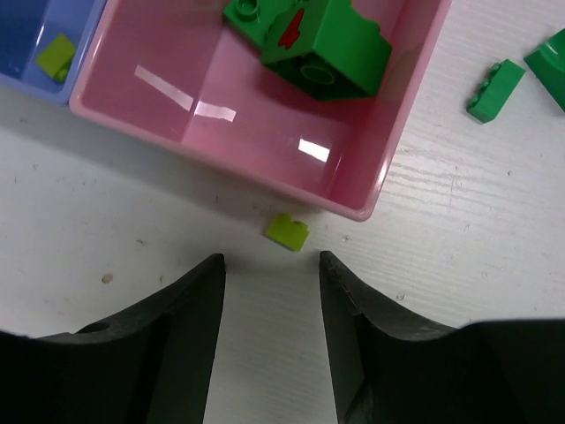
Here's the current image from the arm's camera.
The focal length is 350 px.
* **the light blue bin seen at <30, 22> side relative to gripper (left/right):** left
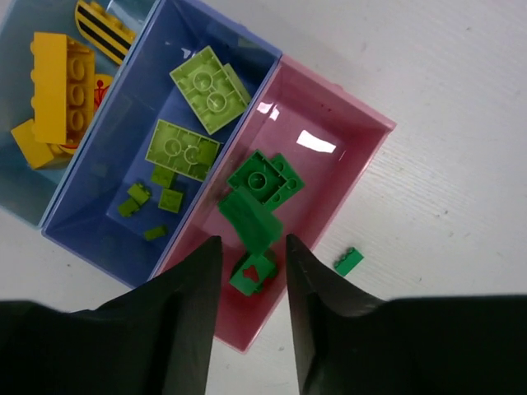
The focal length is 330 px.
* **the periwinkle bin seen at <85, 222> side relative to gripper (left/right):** left
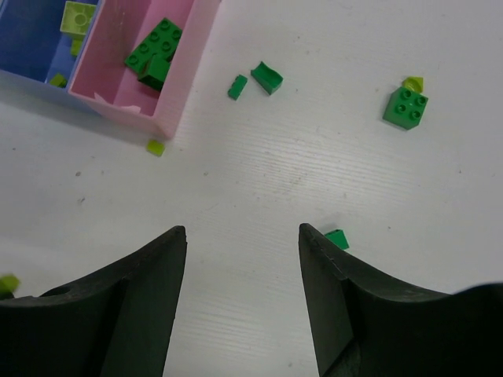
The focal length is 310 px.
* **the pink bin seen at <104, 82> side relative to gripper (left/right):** left
